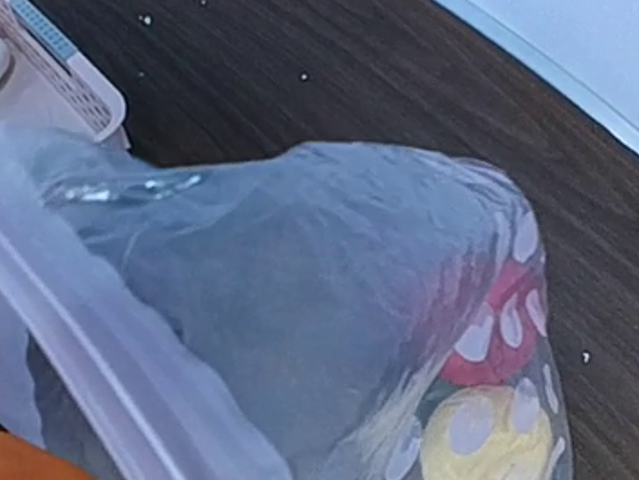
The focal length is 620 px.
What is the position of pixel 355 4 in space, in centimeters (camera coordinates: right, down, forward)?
(3.2, -18.9, 47.1)

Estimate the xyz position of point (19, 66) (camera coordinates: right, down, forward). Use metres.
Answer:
(-0.236, -0.140, 0.434)

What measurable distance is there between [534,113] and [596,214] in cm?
9.0

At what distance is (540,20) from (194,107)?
28.1 cm

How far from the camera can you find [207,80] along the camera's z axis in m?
0.44

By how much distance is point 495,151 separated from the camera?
43.0cm

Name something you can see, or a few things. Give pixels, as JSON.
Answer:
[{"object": "zipper", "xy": [125, 352]}, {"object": "zip-top bag", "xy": [377, 261]}]

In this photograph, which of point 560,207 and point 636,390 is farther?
point 560,207

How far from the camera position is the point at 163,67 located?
44.1 centimetres

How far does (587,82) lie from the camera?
462mm

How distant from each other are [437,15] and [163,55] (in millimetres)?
221

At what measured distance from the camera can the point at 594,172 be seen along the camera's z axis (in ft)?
1.41

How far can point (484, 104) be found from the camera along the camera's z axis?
17.47 inches

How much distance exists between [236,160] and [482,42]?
221 mm

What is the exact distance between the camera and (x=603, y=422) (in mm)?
366

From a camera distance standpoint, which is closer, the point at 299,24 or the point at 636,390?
the point at 636,390

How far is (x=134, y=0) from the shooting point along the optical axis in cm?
46.3
